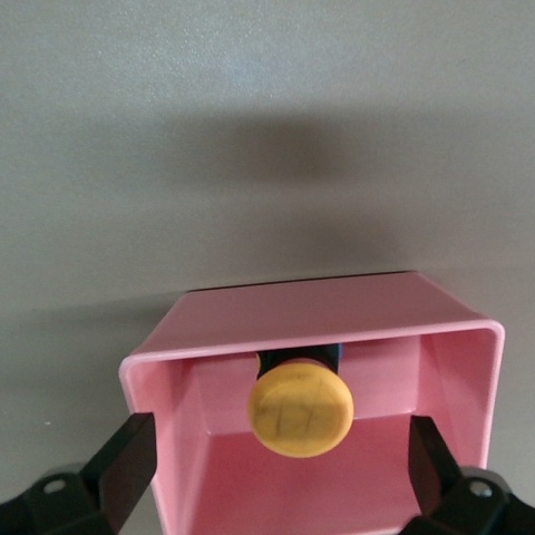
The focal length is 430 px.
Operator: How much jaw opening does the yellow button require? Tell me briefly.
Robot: 3.8 cm wide.
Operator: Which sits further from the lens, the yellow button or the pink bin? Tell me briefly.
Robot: The pink bin is further.
